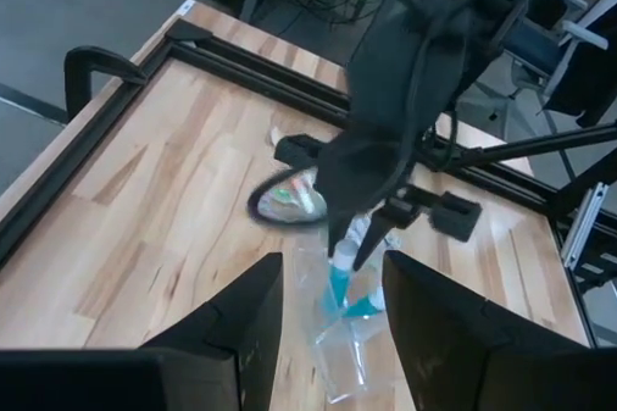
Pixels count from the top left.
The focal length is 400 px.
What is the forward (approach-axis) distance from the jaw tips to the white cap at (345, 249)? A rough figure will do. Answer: 23 centimeters
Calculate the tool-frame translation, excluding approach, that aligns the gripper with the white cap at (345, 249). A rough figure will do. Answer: 3 centimeters right / 11 centimeters down
